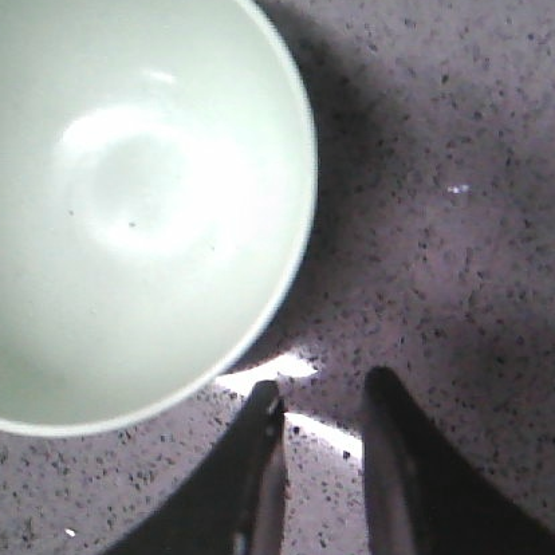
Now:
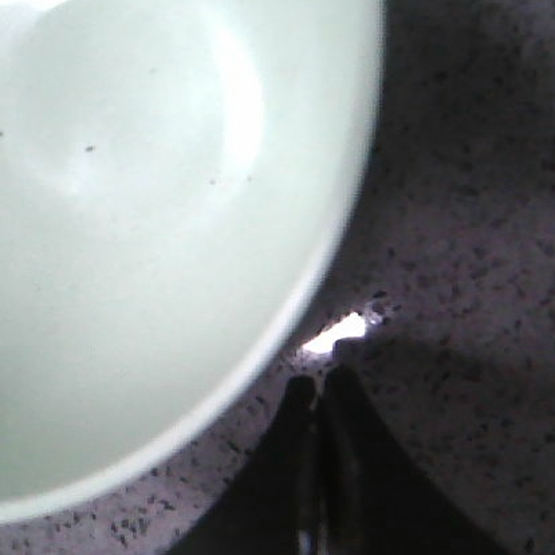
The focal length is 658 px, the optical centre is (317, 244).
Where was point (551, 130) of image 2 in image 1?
[423, 223]
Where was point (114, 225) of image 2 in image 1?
[147, 275]
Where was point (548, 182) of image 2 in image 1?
[421, 255]
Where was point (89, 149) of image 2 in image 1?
[131, 225]
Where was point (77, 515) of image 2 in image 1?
[105, 470]
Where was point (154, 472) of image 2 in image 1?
[162, 438]
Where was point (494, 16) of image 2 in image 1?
[390, 154]
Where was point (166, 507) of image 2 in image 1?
[169, 462]
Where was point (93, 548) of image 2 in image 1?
[115, 493]
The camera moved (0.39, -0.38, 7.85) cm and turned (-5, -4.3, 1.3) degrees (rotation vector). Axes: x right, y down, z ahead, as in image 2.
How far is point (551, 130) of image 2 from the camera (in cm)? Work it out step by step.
Same point in image 1: (423, 223)
Lens distortion: small
Corrected for the turn = (423, 223) rotated by (5, 4.3, -1.3) degrees = (474, 161)
Disparity in x = 474 - 551 = -77 px
Pixels from centre = 474 - 317 = 157 px
Depth = (focal length × move right - pixels from centre × move ahead) / disparity = (658 × 0.39 - 157 × 7.85) / (-77) = (256.62 - 1232.45) / (-77) = -975.83 / (-77) = 12.7 cm
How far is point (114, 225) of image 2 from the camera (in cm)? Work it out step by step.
Same point in image 1: (147, 275)
Lens distortion: small
Corrected for the turn = (147, 275) rotated by (5, 4.3, -1.3) degrees = (199, 221)
Disparity in x = 199 - 114 = 85 px
Pixels from centre = 199 - 317 = -118 px
Depth = (focal length × move right - pixels from centre × move ahead) / disparity = (658 × 0.39 - (-118) × 7.85) / 85 = (256.62 - (-926.3)) / 85 = 1182.92 / 85 = 13.9 cm
